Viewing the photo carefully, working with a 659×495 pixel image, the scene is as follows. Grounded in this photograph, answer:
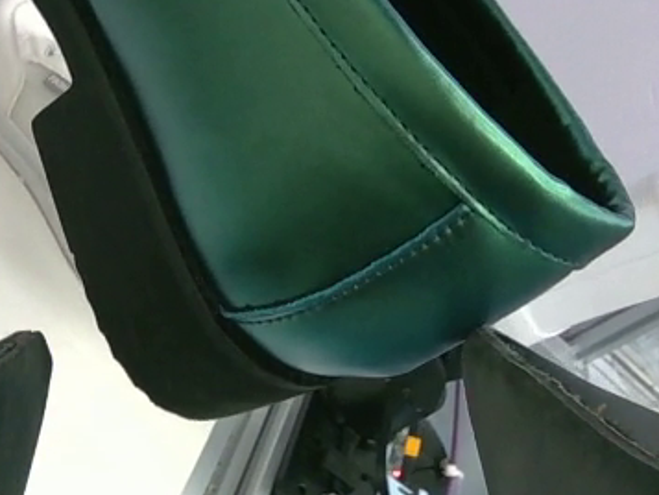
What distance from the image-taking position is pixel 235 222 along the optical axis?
143mm

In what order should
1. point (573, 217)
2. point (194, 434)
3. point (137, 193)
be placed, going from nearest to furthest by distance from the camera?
point (573, 217), point (137, 193), point (194, 434)

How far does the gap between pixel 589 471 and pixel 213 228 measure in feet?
0.27

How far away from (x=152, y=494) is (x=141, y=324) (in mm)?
249

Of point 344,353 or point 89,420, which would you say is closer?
point 344,353

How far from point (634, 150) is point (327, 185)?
64.1 centimetres

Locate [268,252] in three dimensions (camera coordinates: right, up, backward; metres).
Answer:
(-0.012, -0.001, -0.142)

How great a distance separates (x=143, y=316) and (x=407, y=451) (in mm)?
412

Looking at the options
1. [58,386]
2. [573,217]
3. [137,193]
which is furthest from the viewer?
[58,386]

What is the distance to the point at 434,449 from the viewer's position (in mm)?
556

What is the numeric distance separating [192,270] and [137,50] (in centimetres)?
4.7

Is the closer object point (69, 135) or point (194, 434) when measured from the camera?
point (69, 135)

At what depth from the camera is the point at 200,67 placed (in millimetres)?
137

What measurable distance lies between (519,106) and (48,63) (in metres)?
0.34

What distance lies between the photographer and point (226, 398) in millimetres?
162

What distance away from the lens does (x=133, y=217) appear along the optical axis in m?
0.16

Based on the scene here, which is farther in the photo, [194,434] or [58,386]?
[194,434]

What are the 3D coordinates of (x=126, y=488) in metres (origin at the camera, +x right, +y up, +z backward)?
(-0.107, -0.127, -0.370)

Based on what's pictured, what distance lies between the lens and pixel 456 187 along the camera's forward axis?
122 mm

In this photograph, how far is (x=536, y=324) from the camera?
1.348ft

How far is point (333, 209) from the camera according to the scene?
0.13 m

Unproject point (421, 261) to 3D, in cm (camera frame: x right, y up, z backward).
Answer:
(1.6, -0.2, -13.0)

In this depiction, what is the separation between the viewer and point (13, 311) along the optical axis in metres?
0.38
